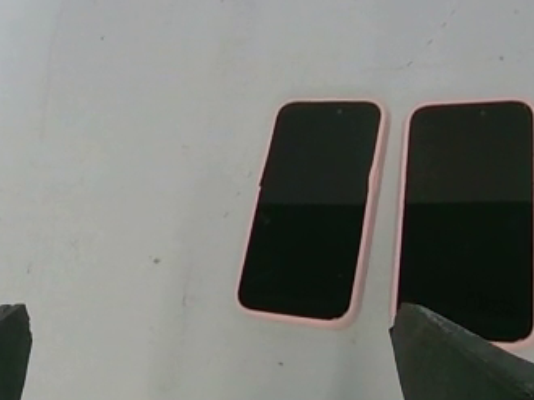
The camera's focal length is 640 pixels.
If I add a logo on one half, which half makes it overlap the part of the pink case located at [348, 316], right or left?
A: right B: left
A
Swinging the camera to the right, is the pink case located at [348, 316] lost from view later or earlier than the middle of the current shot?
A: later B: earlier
A
